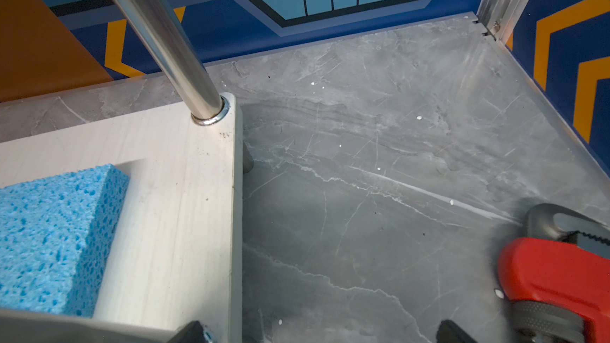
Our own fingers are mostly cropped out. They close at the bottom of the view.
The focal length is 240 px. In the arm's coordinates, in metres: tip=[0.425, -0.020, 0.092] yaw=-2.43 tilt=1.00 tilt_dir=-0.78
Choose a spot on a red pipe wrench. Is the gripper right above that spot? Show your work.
Red pipe wrench: at (560, 278)
Where the gripper would land: (335, 340)
Offset right in the picture ≈ 0.140 m
Offset up in the picture ≈ 0.030 m
Picture right, in the arm's axes = (cos(yaw), sin(yaw)) = (cos(-2.43), sin(-2.43)) = (-0.757, -0.653)
Picture up, in the arm's axes = (-sin(yaw), cos(yaw)) = (0.653, -0.757)
Move = offset right * picture right + offset up * picture up = 0.140 * (-0.757, -0.653) + 0.030 * (0.653, -0.757) = (-0.086, -0.114) m
Target = tip + move = (0.425, -0.020) + (-0.086, -0.114) = (0.339, -0.134) m
Distance to move = sqrt((-0.086)^2 + (-0.114)^2) = 0.143 m
Lined up (within 0.02 m)? 0.143 >= 0.02, so no
